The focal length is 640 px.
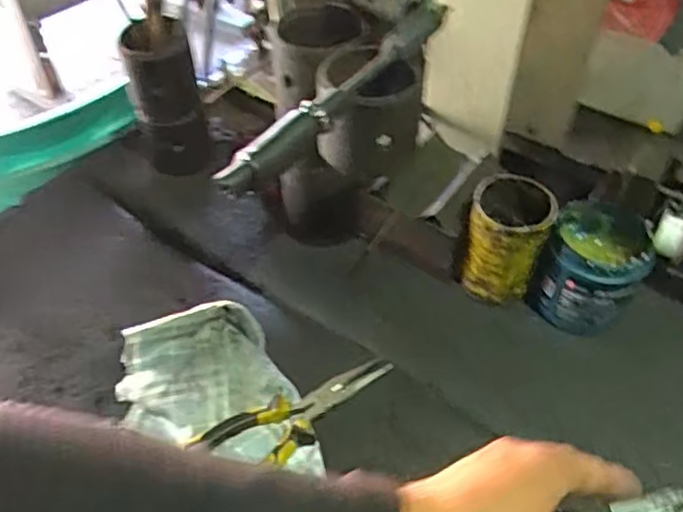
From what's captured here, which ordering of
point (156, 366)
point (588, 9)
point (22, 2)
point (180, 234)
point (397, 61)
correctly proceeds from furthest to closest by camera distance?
point (22, 2) → point (588, 9) → point (180, 234) → point (156, 366) → point (397, 61)

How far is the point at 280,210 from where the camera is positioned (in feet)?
2.382

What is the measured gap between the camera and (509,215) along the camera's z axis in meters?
0.652

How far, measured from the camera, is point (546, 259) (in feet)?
1.995

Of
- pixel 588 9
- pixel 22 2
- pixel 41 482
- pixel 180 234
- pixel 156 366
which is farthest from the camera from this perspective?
pixel 22 2

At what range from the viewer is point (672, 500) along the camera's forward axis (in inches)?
19.45

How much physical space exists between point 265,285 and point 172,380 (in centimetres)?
15.1

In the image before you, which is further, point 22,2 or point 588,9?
point 22,2

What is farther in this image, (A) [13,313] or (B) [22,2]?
(B) [22,2]

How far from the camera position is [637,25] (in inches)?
101.55

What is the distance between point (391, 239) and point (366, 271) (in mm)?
46

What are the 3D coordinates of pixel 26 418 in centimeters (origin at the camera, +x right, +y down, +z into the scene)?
(-15.2, 7.8, 30.6)

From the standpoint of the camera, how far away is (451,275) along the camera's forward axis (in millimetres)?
678

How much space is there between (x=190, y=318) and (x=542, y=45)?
2.527 ft

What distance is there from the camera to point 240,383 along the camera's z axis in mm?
584

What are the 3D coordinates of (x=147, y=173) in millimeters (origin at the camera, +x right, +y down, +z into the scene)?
(-243, -103, 796)

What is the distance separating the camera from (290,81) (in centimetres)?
59.5

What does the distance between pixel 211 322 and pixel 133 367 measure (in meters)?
0.085

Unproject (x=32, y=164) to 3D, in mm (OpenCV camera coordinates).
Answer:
(-392, -117, 807)

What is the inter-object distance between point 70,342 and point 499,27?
640 millimetres

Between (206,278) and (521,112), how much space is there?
28.76 inches

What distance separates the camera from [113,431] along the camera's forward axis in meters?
0.325

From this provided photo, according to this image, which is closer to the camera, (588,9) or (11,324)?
(11,324)
